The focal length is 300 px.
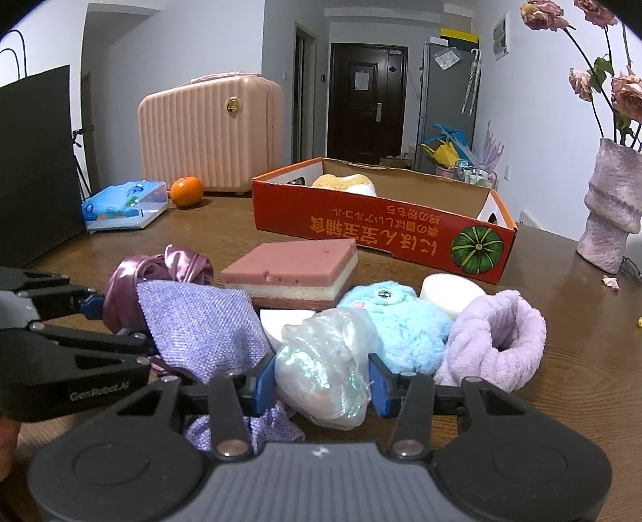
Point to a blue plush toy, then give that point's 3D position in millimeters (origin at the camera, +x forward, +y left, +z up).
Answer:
(401, 321), at (194, -53, -21)

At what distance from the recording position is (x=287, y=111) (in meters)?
2.995

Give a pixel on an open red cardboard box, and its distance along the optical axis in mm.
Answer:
[381, 229], 330 mm

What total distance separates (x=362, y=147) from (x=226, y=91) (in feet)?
14.637

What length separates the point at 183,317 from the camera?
16.0 centimetres

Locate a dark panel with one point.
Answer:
(36, 173)

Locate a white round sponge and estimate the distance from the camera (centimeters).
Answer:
(450, 289), 23.5 centimeters

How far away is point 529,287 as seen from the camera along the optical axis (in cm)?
30.7

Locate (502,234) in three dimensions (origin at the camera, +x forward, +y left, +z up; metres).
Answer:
(0.271, -0.192, 0.059)

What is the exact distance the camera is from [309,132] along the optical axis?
3.613m

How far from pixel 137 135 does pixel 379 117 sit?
3456 mm

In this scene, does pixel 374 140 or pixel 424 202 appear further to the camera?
pixel 374 140

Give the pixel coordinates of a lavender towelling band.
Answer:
[498, 337]

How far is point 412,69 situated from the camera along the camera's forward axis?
11.257 feet

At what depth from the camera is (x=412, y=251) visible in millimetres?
329

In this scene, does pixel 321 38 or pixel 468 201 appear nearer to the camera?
pixel 468 201

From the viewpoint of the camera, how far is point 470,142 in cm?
239.4

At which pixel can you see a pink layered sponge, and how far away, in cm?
(293, 269), 22.4 cm

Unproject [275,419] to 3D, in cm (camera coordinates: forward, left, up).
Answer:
(13.3, 2.3, -6.2)

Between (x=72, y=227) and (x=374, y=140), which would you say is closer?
(x=72, y=227)

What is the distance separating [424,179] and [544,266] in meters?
0.255

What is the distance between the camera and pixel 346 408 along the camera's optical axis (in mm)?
118

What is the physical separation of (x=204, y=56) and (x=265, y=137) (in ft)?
9.190
